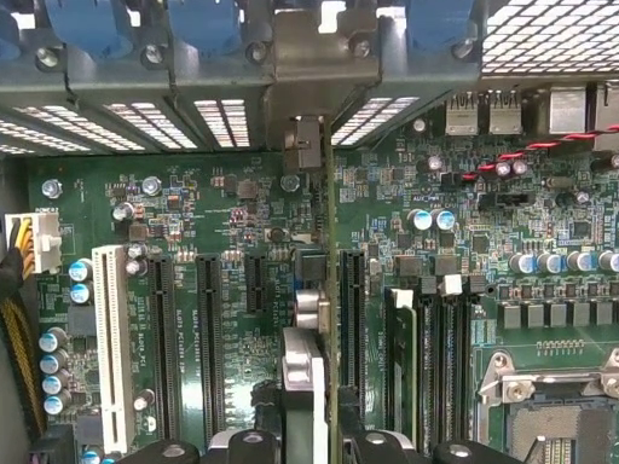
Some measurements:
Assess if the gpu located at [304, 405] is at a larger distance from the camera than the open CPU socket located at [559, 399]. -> No
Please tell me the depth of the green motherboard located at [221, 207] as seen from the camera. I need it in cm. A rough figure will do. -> 20 cm
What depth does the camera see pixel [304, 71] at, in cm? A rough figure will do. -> 9 cm
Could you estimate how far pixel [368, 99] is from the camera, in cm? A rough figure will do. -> 11 cm
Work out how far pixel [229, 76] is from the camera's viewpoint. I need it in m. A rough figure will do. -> 0.09 m
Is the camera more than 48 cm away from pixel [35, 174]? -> No
